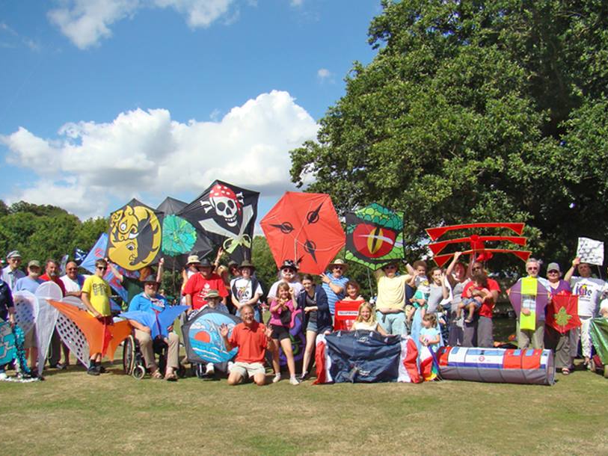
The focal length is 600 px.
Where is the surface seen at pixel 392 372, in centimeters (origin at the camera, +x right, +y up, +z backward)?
(131, -212, -871)

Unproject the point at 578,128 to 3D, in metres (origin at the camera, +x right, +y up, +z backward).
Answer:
(6.64, 2.40, -14.25)

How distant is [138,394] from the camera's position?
787cm

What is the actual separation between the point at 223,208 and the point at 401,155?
214 inches

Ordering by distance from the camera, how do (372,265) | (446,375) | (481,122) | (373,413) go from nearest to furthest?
(373,413), (446,375), (372,265), (481,122)

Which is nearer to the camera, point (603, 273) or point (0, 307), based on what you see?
point (0, 307)

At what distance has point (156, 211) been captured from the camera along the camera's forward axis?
43.8ft

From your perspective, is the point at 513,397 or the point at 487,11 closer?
the point at 513,397

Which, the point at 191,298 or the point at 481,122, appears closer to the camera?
the point at 191,298

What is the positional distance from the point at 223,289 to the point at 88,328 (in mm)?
2235

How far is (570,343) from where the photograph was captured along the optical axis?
31.3ft

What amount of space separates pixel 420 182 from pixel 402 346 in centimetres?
714

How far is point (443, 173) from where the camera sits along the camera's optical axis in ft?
49.3

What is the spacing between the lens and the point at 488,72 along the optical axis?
1594cm

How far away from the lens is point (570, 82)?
15126mm

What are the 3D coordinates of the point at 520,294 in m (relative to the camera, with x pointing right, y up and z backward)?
(3.52, -1.09, -9.62)

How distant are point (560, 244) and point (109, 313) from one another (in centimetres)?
1332

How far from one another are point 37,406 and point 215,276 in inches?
147

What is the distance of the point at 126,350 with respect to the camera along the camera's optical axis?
31.3ft

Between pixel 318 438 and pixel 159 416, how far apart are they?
1.97 m

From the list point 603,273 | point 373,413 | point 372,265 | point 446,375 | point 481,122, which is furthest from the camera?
point 603,273

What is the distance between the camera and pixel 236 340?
9017 millimetres

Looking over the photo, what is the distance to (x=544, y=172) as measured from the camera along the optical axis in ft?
47.7
